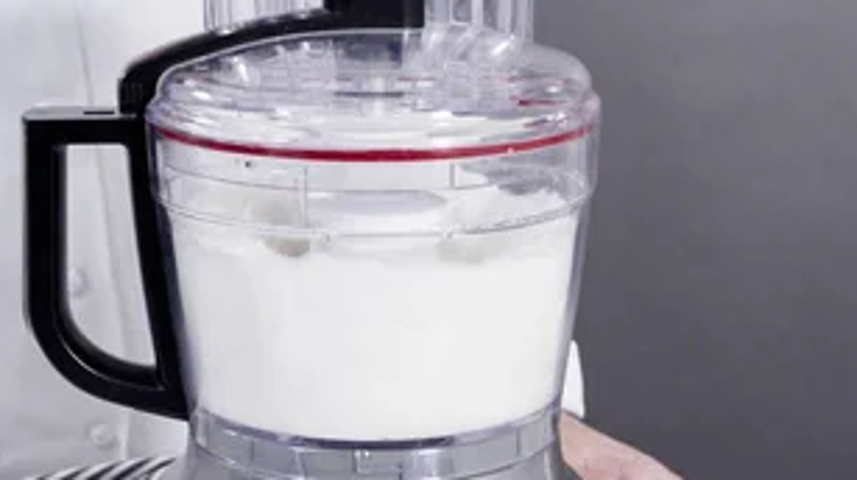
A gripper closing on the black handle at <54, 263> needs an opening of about 0.07 m.
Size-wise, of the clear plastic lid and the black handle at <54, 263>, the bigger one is the clear plastic lid.
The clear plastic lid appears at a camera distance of 1.30 m.
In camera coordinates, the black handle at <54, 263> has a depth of 1.36 m.
